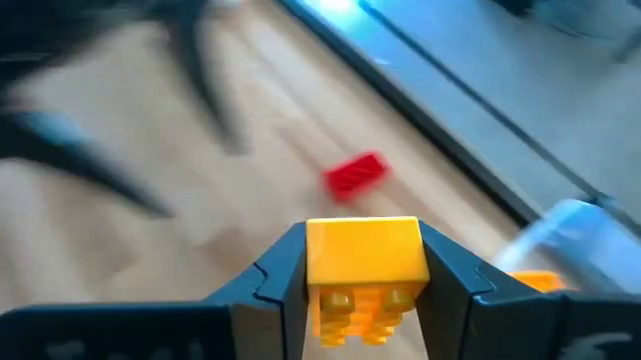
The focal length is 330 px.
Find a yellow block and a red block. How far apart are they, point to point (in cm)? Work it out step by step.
Yellow block: at (368, 275), depth ~ 8.3 cm
Red block: at (353, 178), depth ~ 33.1 cm
Gap in the image plane ~ 3.2 cm
Depth gap = 33.1 - 8.3 = 24.8 cm
Straight-line distance = sqrt(gap in the image plane**2 + depth gap**2) = sqrt(3.2**2 + 24.8**2) = 25.0 cm
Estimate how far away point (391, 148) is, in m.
0.388
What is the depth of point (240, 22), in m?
0.464
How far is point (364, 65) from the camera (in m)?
0.439
